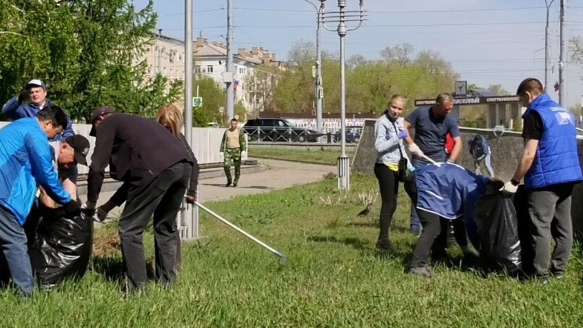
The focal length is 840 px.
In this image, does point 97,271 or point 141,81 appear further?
point 141,81

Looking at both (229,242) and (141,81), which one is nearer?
(229,242)

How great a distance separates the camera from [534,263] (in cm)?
678

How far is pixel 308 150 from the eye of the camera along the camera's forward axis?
45.8 meters

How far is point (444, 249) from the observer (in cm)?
792

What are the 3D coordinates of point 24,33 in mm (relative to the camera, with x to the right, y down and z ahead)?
(-6379, -3126, 19796)

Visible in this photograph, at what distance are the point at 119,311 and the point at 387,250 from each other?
150 inches

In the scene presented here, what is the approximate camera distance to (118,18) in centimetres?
2955

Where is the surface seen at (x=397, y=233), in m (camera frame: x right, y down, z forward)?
(1.27, 0.83, 10.10)

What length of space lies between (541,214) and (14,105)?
4.21 meters

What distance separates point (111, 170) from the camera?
615 cm

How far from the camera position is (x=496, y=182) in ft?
23.4

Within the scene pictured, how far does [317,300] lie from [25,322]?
200 centimetres

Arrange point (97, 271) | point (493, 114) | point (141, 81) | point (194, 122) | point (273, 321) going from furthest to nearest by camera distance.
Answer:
point (493, 114) > point (194, 122) > point (141, 81) > point (97, 271) > point (273, 321)

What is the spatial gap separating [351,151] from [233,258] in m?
35.2

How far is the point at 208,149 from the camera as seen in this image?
101ft

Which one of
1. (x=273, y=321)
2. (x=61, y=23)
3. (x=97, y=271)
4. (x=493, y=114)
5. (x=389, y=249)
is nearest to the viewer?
(x=273, y=321)

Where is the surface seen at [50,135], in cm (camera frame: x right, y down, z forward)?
(-171, -20, 588)

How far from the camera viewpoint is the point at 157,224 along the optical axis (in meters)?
6.33

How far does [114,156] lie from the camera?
613 cm

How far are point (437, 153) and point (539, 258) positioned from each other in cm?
264

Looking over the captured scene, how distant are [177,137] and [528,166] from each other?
2.79m

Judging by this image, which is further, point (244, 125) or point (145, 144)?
point (244, 125)
